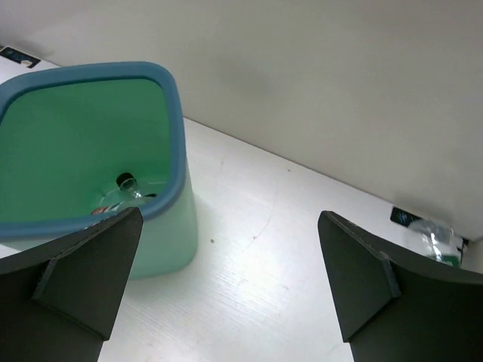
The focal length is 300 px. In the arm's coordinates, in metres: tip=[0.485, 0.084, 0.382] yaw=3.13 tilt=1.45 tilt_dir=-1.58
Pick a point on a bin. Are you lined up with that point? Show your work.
Bin: at (167, 234)
Spot straight below the gripper: (230, 319)
Gap right in the picture ≈ -0.073 m
Gap up in the picture ≈ 0.067 m
Picture right, in the arm's axes = (cos(yaw), sin(yaw)) = (cos(3.13), sin(3.13)) = (-1.000, 0.012)
Picture up, in the arm's axes = (-sin(yaw), cos(yaw)) = (-0.012, -1.000)
Move = gap right * picture right + gap up * picture up = -0.073 * (-1.000, 0.012) + 0.067 * (-0.012, -1.000) = (0.072, -0.068) m
New position = tip + move = (0.485, 0.084) + (0.072, -0.068) = (0.557, 0.016) m
Length of the move = sqrt(0.072^2 + (-0.068)^2) = 0.099 m
Lined up (within 0.02 m)? 0.099 >= 0.02, so no
